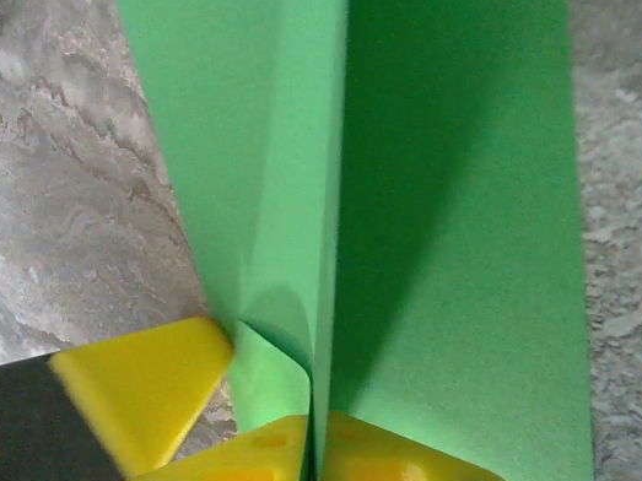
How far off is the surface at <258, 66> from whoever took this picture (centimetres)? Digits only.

9.4

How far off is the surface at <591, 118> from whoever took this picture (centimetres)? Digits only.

6.2

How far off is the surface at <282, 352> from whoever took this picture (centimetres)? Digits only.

11.6

